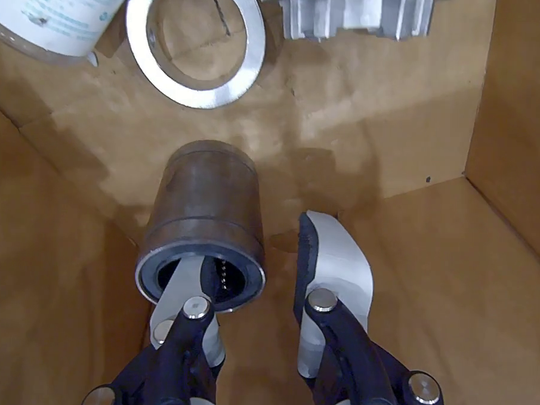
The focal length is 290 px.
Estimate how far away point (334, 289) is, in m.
0.095
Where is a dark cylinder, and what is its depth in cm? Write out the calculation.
Pixel: (207, 210)
Edges: (150, 216), (262, 232)
Span in pixels = √((262 - 150)² + (232 - 216)²) = 113 px
Physical span ≈ 4.7 cm
Depth = focal length · physical span / span in pixels = 290 · 4.7 / 113 = 12.1 cm
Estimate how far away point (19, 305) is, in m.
0.108
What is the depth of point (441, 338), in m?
0.124
